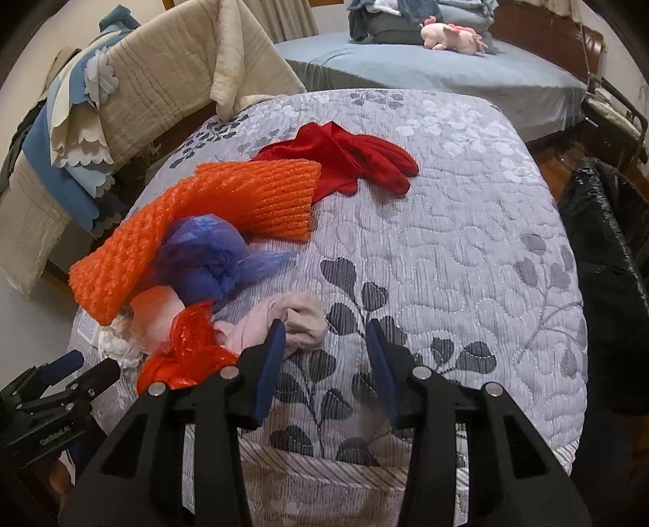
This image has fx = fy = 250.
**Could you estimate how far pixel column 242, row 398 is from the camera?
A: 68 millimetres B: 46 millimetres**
A

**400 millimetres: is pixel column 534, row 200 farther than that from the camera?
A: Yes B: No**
B

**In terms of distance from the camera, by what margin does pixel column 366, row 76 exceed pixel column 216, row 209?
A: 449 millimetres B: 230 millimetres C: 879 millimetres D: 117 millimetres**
A

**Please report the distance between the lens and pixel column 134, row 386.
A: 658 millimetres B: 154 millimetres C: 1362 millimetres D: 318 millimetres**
B

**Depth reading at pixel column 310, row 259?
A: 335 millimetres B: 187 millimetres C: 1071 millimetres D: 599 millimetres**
B

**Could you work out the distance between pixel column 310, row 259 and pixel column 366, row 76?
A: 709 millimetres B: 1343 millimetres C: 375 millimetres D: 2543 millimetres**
A

